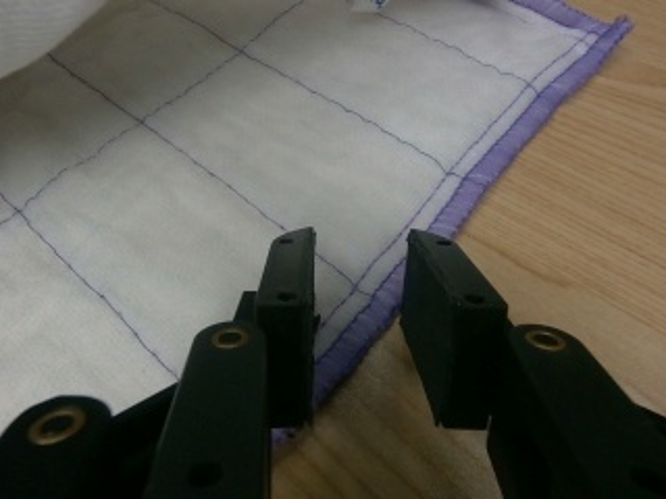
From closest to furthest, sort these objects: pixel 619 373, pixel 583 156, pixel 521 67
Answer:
pixel 619 373 < pixel 583 156 < pixel 521 67

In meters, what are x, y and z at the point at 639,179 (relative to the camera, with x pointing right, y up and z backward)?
(0.089, 0.020, -0.134)

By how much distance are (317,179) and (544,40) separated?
4.07 inches

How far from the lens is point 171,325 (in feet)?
0.35

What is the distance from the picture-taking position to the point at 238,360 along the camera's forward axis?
0.06 meters

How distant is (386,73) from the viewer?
156 mm

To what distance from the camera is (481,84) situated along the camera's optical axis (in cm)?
15.3

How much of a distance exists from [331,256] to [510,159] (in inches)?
2.49

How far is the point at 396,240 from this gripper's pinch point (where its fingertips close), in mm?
18

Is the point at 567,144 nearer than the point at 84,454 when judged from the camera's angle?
No

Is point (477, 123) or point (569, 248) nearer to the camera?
point (569, 248)

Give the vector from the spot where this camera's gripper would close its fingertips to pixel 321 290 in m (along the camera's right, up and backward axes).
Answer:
(-0.007, -0.004, -0.002)

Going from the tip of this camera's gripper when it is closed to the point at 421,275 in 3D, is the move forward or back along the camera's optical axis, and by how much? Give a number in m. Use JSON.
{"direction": "back", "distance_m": 0.029}

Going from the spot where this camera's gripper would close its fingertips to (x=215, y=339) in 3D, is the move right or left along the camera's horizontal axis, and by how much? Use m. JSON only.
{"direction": "left", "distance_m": 0.022}

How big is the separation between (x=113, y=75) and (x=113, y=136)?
0.03 metres

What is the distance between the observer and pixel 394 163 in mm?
136

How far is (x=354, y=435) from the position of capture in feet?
0.32

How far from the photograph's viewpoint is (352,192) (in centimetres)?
13.0

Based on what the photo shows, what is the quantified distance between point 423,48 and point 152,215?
110 millimetres

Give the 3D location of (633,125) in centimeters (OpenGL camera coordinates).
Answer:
(9.4, 3.9, -14.5)

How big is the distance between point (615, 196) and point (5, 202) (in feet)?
0.57

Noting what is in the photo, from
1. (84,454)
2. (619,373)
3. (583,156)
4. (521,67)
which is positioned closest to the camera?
(84,454)

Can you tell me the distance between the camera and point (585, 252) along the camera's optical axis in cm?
12.1

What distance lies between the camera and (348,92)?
0.495 ft

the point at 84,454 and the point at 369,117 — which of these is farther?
the point at 369,117

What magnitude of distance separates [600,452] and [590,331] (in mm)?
70

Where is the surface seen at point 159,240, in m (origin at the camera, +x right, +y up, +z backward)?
(-0.047, 0.003, -0.121)
